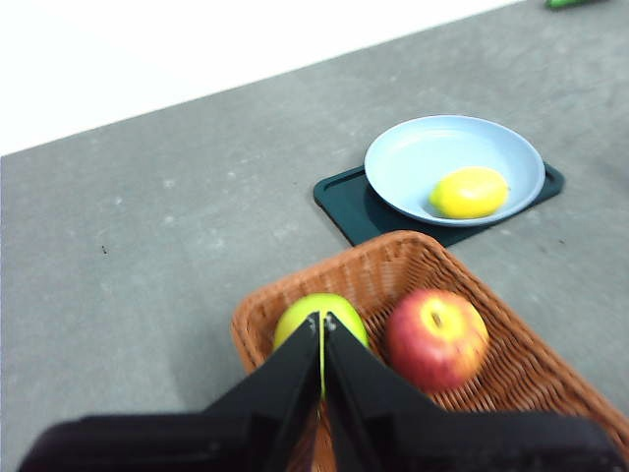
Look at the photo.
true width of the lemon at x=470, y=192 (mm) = 54
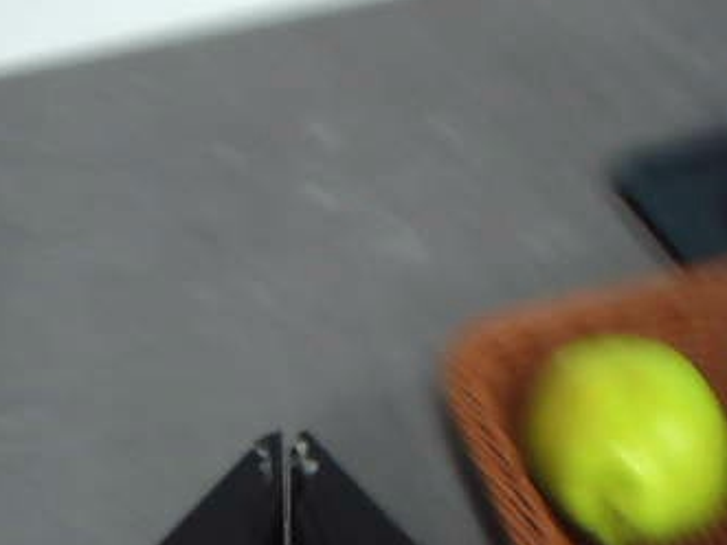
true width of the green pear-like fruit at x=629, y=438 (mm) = 72
